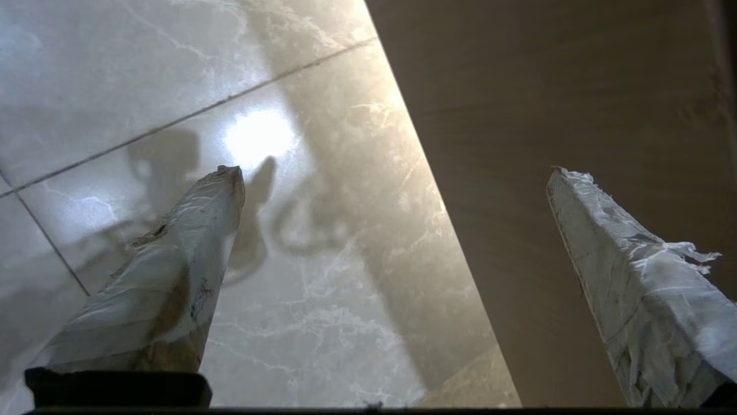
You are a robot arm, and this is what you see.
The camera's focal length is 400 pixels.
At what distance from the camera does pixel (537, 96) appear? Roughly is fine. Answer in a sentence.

In camera coordinates, pixel (537, 96) has a depth of 23 centimeters.

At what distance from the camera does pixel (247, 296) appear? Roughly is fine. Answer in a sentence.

In camera coordinates, pixel (247, 296) has a depth of 54 centimeters.

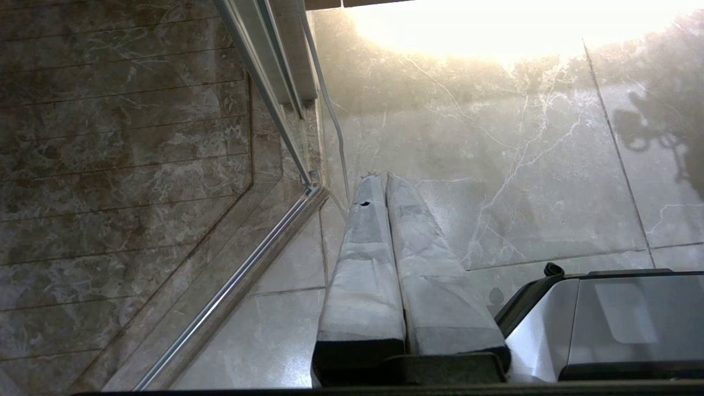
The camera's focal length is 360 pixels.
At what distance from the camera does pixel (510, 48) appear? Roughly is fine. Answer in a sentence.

In camera coordinates, pixel (510, 48) has a depth of 74 centimeters.

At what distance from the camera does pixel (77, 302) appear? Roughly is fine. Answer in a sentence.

In camera coordinates, pixel (77, 302) has a depth of 60 centimeters.

